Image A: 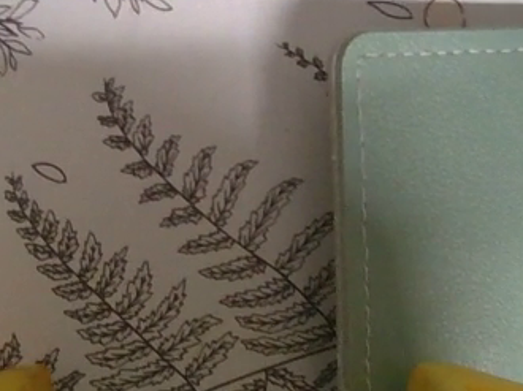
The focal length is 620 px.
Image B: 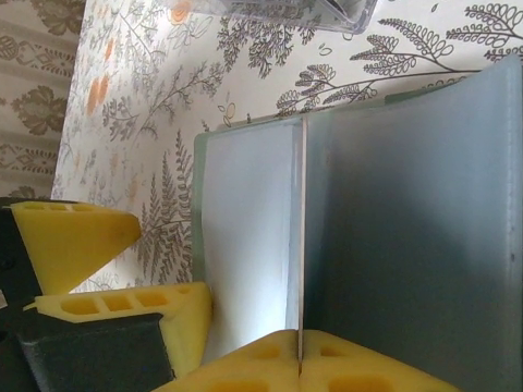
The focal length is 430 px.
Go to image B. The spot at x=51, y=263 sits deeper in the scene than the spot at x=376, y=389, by 160 mm.
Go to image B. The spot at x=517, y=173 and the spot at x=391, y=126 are 37 mm apart.
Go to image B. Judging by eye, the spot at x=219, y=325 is 164 mm from the camera.
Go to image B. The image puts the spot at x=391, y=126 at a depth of 109 mm.
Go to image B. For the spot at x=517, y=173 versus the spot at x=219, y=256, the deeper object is the spot at x=219, y=256.
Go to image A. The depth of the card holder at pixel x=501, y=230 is 102 mm.
